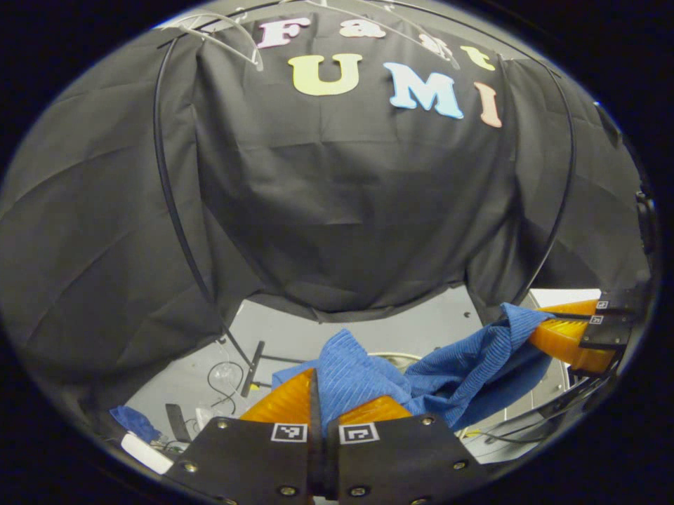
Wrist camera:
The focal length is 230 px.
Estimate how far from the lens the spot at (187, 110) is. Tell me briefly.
The camera is 663 millimetres from the spot at (187, 110).
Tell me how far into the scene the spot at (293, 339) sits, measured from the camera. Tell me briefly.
1046 millimetres.
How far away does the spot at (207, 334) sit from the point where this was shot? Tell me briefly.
It's roughly 980 millimetres from the lens.
